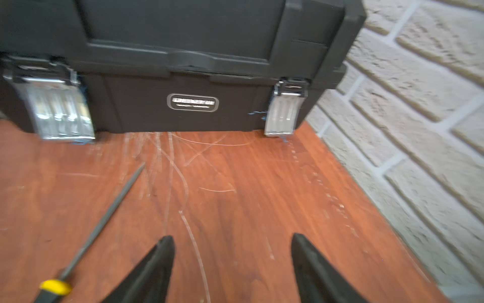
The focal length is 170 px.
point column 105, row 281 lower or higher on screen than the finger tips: lower
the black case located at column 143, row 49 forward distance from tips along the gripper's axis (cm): 11.3
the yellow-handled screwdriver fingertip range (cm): 13.6
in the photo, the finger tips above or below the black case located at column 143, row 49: below
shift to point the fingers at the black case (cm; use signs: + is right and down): (-8.4, -9.4)
